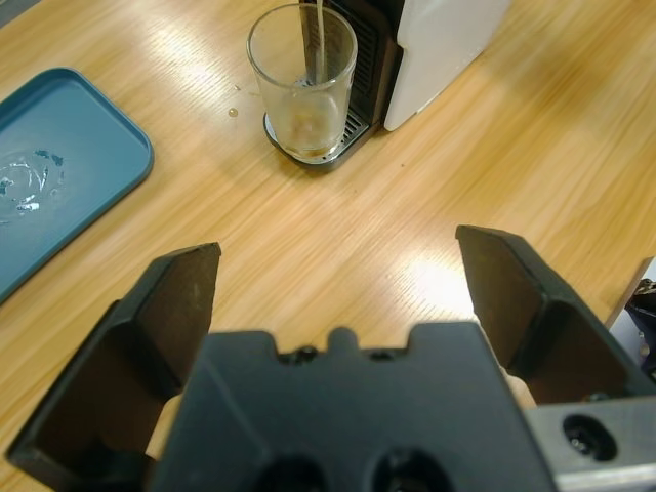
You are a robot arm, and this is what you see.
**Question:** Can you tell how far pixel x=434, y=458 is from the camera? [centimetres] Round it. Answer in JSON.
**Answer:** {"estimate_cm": 4}

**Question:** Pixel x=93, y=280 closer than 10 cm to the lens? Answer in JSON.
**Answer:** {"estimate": false}

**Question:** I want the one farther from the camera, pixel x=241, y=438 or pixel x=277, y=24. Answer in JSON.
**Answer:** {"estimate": "pixel x=277, y=24"}

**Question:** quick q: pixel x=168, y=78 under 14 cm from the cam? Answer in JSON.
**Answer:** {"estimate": false}

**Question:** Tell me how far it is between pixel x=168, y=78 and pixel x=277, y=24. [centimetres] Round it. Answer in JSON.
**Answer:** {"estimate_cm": 17}

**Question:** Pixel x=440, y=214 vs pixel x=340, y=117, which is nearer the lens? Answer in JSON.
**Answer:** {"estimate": "pixel x=340, y=117"}

